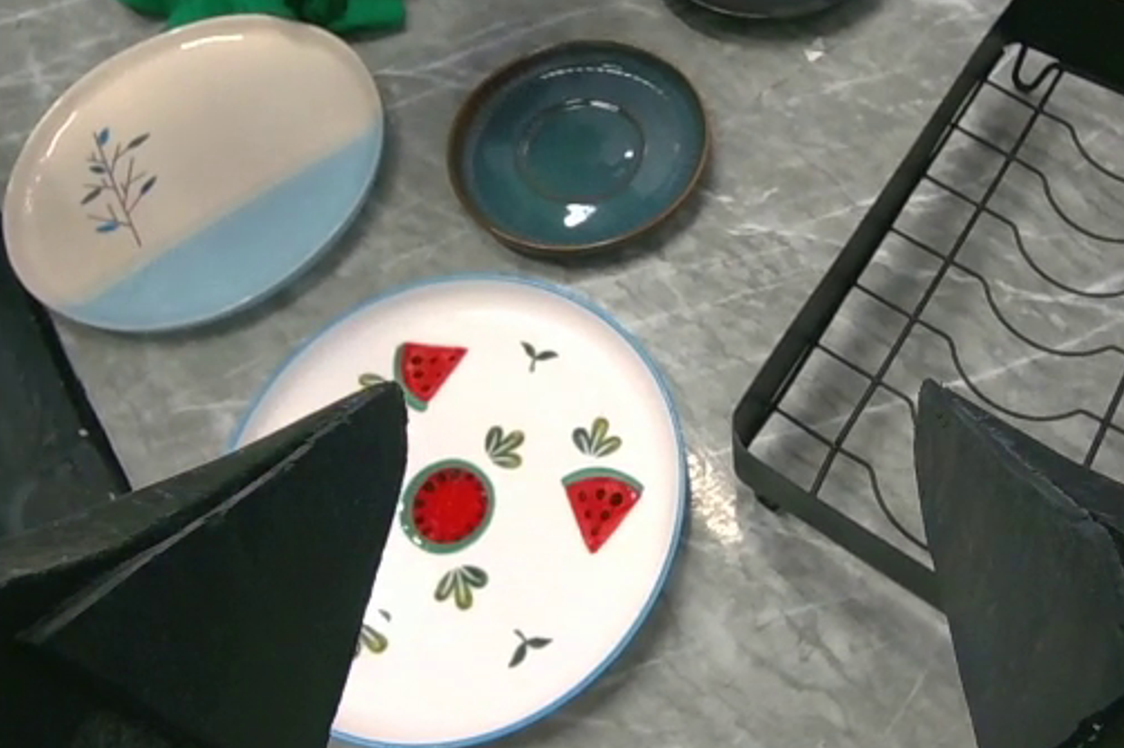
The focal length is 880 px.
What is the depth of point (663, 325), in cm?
42.9
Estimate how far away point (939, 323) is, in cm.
41.9
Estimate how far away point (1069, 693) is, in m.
0.087
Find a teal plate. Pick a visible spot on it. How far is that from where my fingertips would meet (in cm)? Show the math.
Where the fingertips would meet: at (655, 407), depth ≈ 14.9 cm
Teal plate: at (583, 144), depth ≈ 47.9 cm
Forward = object depth − fingertip depth = 47.9 − 14.9 = 33.0 cm
Right of the fingertips ≈ -5.1 cm
Down from the fingertips ≈ -10.2 cm
Distance = √(forward² + right² + down²) = √(33.0² + (-5.1)² + (-10.2)²) = 34.9 cm
